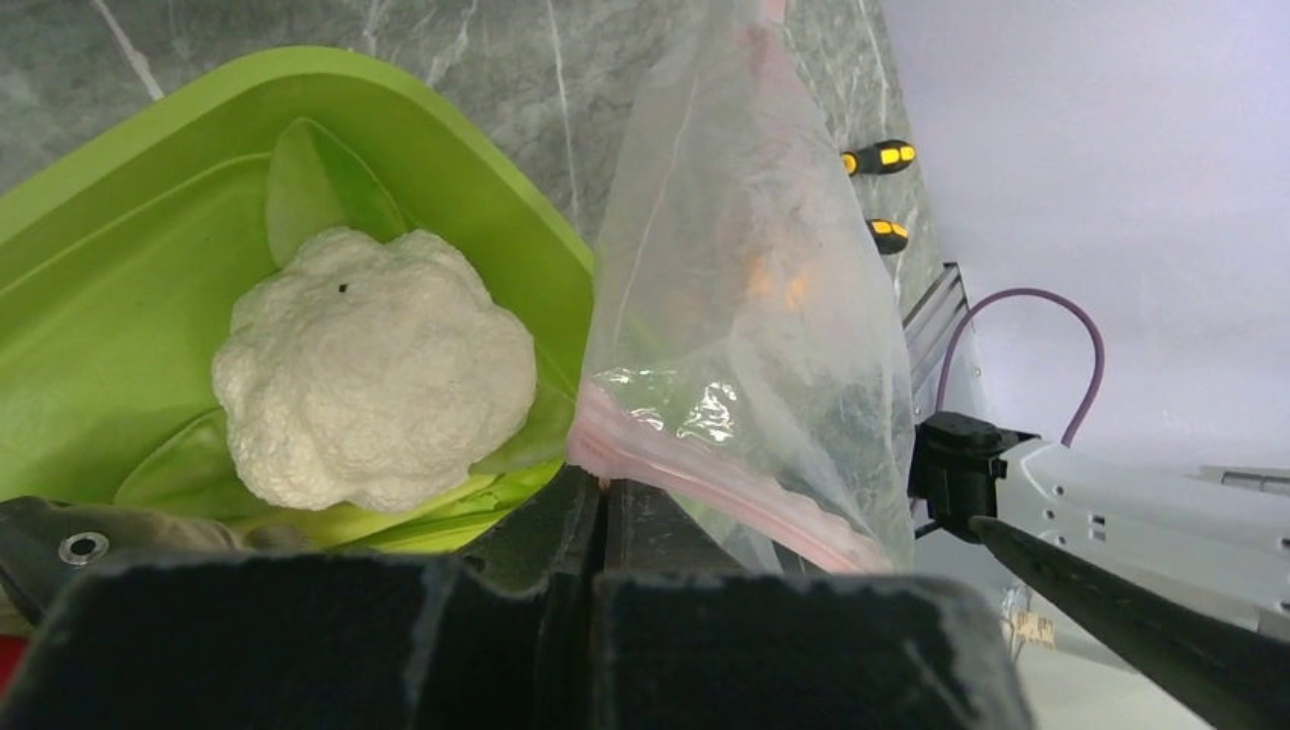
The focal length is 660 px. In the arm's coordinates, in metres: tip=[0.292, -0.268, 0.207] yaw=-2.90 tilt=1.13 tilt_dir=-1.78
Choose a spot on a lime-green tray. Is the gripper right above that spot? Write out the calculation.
Lime-green tray: pixel (131, 227)
Going straight down, the gripper lands at: (616, 446)
Error right in the picture: about -0.079 m
Error up in the picture: about 0.070 m
Picture right, in the arm's axes = (cos(yaw), sin(yaw)) = (cos(-2.90), sin(-2.90)) = (-0.971, -0.239)
Picture up, in the arm's axes = (-sin(yaw), cos(yaw)) = (0.239, -0.971)
Move = error right * picture right + error up * picture up = -0.079 * (-0.971, -0.239) + 0.070 * (0.239, -0.971) = (0.093, -0.049) m
New position = tip + move = (0.292, -0.268) + (0.093, -0.049) = (0.385, -0.317) m
Distance to move = sqrt(0.093^2 + (-0.049)^2) = 0.105 m
Lined up (within 0.02 m)? 0.105 >= 0.02, so no
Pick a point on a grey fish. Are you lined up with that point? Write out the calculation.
Grey fish: pixel (60, 536)
Going straight down, the gripper lands at: (616, 446)
Error right in the picture: about -0.092 m
Error up in the picture: about -0.027 m
Picture right, in the arm's axes = (cos(yaw), sin(yaw)) = (cos(-2.90), sin(-2.90)) = (-0.971, -0.239)
Picture up, in the arm's axes = (-sin(yaw), cos(yaw)) = (0.239, -0.971)
Move = error right * picture right + error up * picture up = -0.092 * (-0.971, -0.239) + (-0.027) * (0.239, -0.971) = (0.083, 0.048) m
New position = tip + move = (0.292, -0.268) + (0.083, 0.048) = (0.375, -0.220) m
Distance to move = sqrt(0.083^2 + 0.048^2) = 0.096 m
Lined up (within 0.02 m)? 0.096 >= 0.02, so no
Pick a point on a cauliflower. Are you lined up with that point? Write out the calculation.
Cauliflower: pixel (378, 365)
Going straight down, the gripper lands at: (616, 446)
Error right in the picture: about -0.014 m
Error up in the picture: about 0.023 m
Picture right, in the arm's axes = (cos(yaw), sin(yaw)) = (cos(-2.90), sin(-2.90)) = (-0.971, -0.239)
Picture up, in the arm's axes = (-sin(yaw), cos(yaw)) = (0.239, -0.971)
Move = error right * picture right + error up * picture up = -0.014 * (-0.971, -0.239) + 0.023 * (0.239, -0.971) = (0.019, -0.019) m
New position = tip + move = (0.292, -0.268) + (0.019, -0.019) = (0.311, -0.287) m
Distance to move = sqrt(0.019^2 + (-0.019)^2) = 0.027 m
Lined up (within 0.02 m)? 0.027 >= 0.02, so no
